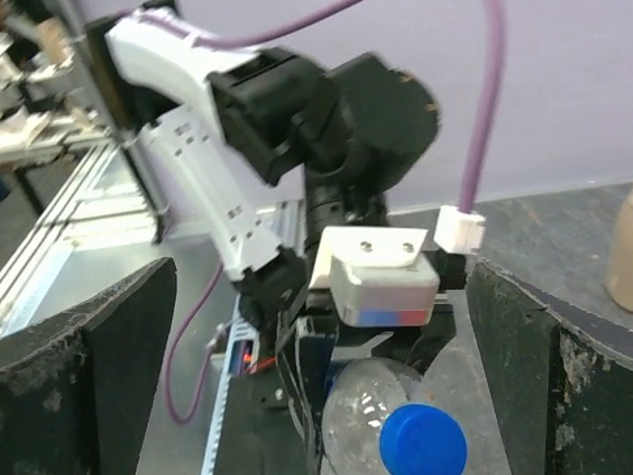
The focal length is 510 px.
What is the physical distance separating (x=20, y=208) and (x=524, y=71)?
276.9 cm

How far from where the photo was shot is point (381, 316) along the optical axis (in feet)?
0.737

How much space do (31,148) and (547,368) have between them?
1424mm

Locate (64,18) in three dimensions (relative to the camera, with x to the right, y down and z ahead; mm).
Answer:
(-349, -304, 697)

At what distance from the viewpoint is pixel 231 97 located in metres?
0.336

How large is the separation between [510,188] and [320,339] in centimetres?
68.3

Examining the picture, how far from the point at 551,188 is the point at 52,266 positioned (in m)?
0.868

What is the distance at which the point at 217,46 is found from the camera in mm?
394

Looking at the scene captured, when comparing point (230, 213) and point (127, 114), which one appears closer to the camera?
point (127, 114)

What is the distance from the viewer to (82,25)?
0.723 metres

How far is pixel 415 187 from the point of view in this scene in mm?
884

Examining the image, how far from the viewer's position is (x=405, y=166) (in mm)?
277

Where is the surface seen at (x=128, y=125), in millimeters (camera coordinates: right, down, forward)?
(-195, -116, 528)

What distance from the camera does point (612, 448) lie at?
7.7cm

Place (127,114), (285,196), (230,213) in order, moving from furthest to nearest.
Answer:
(285,196)
(230,213)
(127,114)

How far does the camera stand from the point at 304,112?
0.310 metres

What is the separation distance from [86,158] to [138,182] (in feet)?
1.437

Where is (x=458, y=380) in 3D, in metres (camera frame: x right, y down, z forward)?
(0.163, 0.163, 0.589)

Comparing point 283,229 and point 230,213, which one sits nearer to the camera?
point 230,213

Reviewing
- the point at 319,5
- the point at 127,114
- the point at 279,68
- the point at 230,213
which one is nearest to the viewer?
the point at 279,68

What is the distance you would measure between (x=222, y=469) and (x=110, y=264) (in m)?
0.455

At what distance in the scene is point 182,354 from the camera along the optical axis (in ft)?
2.293

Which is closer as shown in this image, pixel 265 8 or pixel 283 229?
pixel 265 8
